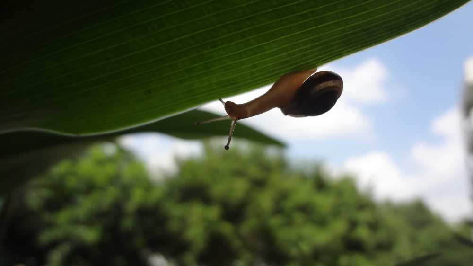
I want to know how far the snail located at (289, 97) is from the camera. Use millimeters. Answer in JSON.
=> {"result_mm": 104}
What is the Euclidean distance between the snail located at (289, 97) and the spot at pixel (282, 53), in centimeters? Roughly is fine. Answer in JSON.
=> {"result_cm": 1}
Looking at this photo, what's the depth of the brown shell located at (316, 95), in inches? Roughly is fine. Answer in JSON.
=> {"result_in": 4}
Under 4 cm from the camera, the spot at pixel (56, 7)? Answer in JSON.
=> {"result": false}
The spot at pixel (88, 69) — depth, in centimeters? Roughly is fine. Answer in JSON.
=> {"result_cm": 10}
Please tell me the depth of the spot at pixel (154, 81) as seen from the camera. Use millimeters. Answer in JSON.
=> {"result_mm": 104}
